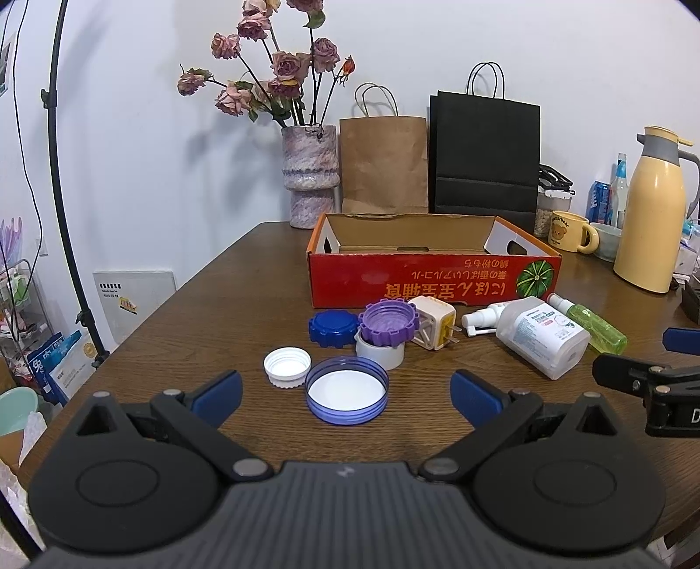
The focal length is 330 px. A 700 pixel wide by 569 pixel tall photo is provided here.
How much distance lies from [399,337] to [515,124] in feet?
2.101

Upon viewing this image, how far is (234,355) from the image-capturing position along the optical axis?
31.9cm

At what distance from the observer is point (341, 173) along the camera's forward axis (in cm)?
77.8

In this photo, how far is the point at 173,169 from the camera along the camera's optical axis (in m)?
0.838

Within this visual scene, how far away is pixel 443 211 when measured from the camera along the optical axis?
717 millimetres

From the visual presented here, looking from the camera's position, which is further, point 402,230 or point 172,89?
point 172,89

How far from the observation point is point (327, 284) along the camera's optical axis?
389 millimetres

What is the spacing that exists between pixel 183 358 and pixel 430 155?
68.8cm

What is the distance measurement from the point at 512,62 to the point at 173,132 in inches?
38.66

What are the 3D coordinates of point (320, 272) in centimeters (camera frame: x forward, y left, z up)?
(38.2, 3.3, 2.3)

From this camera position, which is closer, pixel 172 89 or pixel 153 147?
pixel 172 89

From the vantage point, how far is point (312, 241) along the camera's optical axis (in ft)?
1.348

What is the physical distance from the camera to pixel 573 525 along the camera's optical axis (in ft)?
0.110

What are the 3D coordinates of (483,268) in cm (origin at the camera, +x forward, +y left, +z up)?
(37.7, -16.6, 3.0)

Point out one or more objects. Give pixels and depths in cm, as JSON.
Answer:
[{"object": "red cardboard box", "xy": [433, 280], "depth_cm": 38.6}]

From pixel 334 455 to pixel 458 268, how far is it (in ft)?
0.861

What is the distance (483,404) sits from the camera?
109mm

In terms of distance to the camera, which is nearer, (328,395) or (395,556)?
(395,556)
